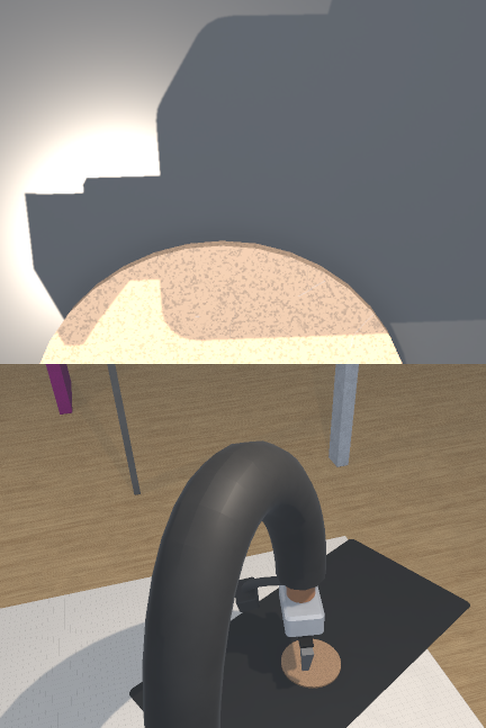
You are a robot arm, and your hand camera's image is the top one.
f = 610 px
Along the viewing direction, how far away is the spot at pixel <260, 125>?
Close to 6.0 in.
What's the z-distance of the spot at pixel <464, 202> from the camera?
6.2 in, roughly.
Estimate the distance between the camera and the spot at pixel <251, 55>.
Estimated at 5.9 in.
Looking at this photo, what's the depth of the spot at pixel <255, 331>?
Close to 6.4 in.
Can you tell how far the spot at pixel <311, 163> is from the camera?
Around 6.1 in.
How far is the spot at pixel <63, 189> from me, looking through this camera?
I'd estimate 6.2 in.
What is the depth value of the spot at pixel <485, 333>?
Roughly 6.5 in.
